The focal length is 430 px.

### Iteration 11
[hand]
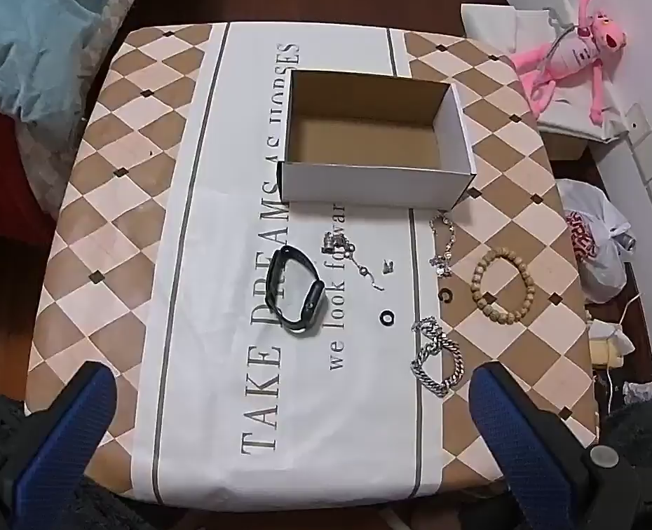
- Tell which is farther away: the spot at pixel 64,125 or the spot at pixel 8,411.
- Measured from the camera, the farther of the spot at pixel 64,125 and the spot at pixel 8,411 is the spot at pixel 64,125.

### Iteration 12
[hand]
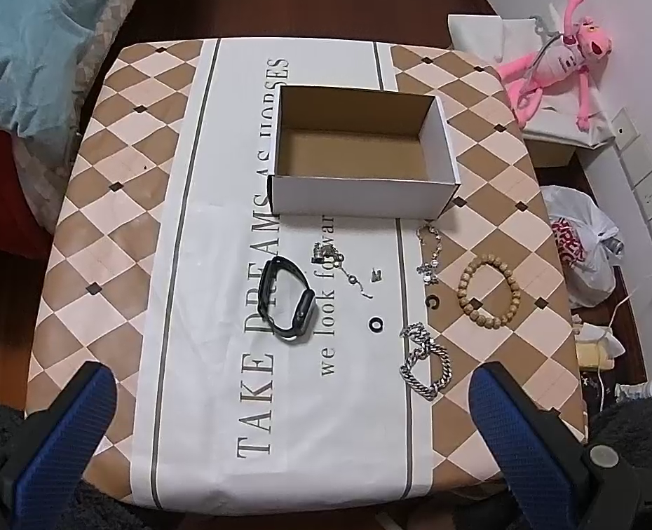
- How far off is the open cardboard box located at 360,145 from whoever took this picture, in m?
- In camera coordinates, the open cardboard box located at 360,145 has a depth of 0.487 m.
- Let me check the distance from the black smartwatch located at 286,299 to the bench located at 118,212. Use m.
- The distance of the black smartwatch located at 286,299 from the bench located at 118,212 is about 0.206 m.

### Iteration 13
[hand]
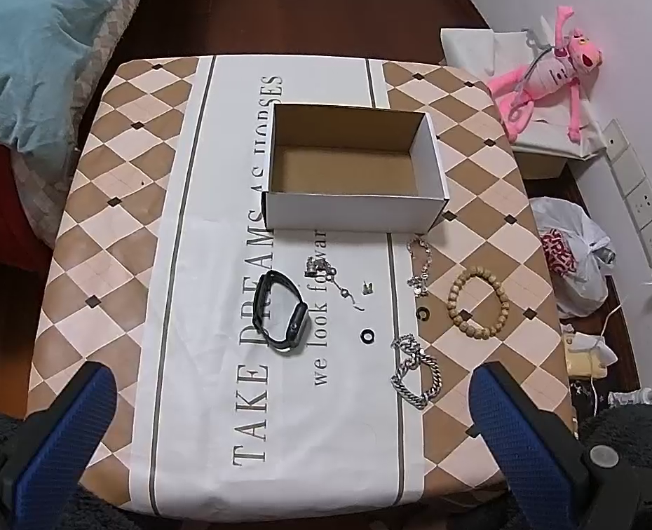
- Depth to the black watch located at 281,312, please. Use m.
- The black watch located at 281,312 sits 0.419 m from the camera.

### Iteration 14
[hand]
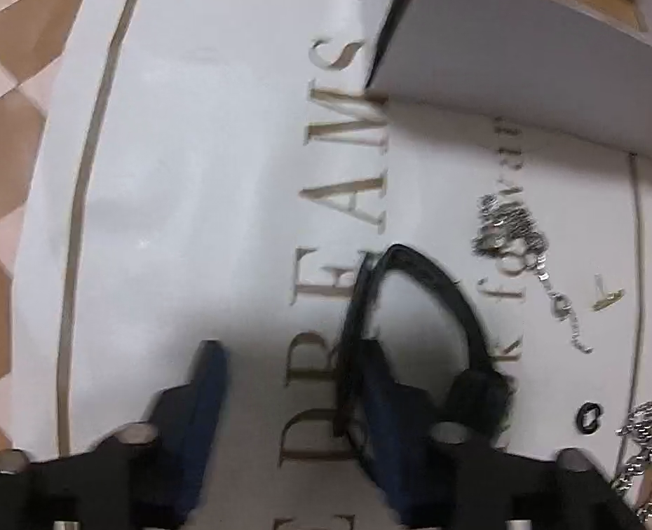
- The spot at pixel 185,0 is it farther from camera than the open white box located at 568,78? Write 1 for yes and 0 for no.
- 1
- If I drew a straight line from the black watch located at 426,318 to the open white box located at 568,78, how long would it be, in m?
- The direct distance between the black watch located at 426,318 and the open white box located at 568,78 works out to 0.093 m.
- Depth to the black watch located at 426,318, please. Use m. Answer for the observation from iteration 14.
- In camera coordinates, the black watch located at 426,318 has a depth of 0.140 m.

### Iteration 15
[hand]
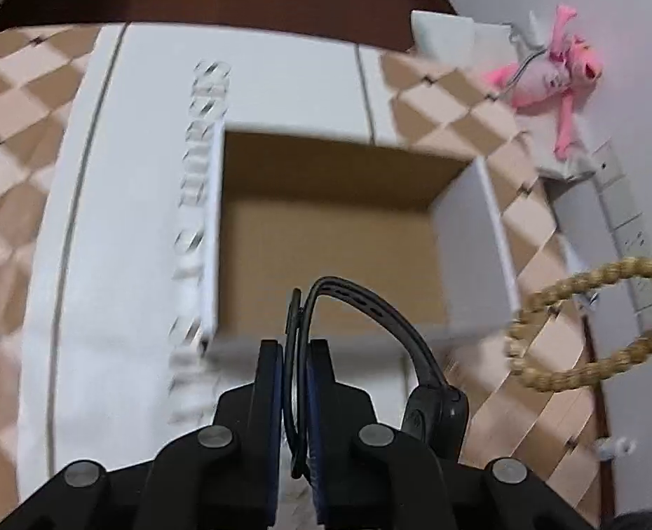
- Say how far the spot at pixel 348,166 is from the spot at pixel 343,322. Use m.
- The segment joining the spot at pixel 348,166 and the spot at pixel 343,322 has a length of 0.104 m.
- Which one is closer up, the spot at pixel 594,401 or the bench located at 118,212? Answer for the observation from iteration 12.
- Depth-wise, of the spot at pixel 594,401 and the bench located at 118,212, the nearer is the bench located at 118,212.
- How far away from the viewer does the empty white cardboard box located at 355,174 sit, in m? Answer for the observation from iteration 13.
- The range from the camera to the empty white cardboard box located at 355,174 is 0.497 m.
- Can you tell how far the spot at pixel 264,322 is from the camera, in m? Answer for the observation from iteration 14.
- From the lens, the spot at pixel 264,322 is about 0.132 m away.
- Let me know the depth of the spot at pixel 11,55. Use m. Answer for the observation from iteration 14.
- The camera sees the spot at pixel 11,55 at a depth of 0.125 m.
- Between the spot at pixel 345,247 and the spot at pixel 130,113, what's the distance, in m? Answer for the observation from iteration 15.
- A straight line from the spot at pixel 345,247 to the spot at pixel 130,113 would be 0.194 m long.
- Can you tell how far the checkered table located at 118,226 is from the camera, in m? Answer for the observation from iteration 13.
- The range from the camera to the checkered table located at 118,226 is 0.436 m.
